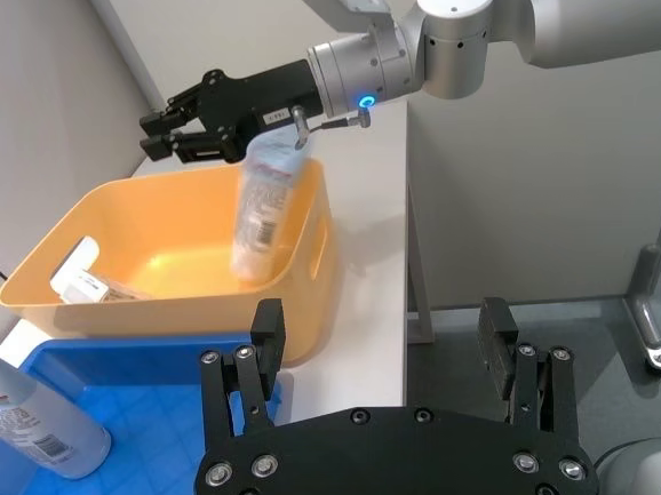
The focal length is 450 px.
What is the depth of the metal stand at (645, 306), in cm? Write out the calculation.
Actual size: about 35.9 cm
Edges: (640, 251), (653, 371)
Size in pixels = sqrt((653 - 640)^2 + (371 - 251)^2) = 121 px
Distance = focal length * actual size / size in pixels = 450 * 35.9 / 121 = 133.5 cm
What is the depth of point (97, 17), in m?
0.817
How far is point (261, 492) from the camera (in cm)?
10.7
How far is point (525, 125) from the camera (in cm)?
97.8
